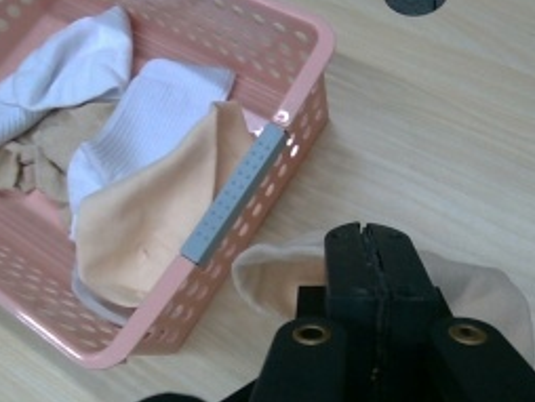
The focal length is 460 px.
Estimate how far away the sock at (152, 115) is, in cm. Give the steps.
Actual size ≈ 13.2 cm
Endpoints: (70, 202), (201, 65)
Size in the image = √((201 − 70)² + (202 − 65)²) = 190 px
Depth = focal length × actual size / size in the image = 460 × 13.2 / 190 = 32.0 cm
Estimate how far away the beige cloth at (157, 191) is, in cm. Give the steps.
Actual size ≈ 13.8 cm
Endpoints: (86, 285), (225, 103)
Size in the image = √((225 − 86)² + (285 − 103)²) = 229 px
Depth = focal length × actual size / size in the image = 460 × 13.8 / 229 = 27.7 cm
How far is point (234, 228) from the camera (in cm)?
26.4
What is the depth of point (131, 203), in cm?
27.2
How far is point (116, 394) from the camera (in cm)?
28.2
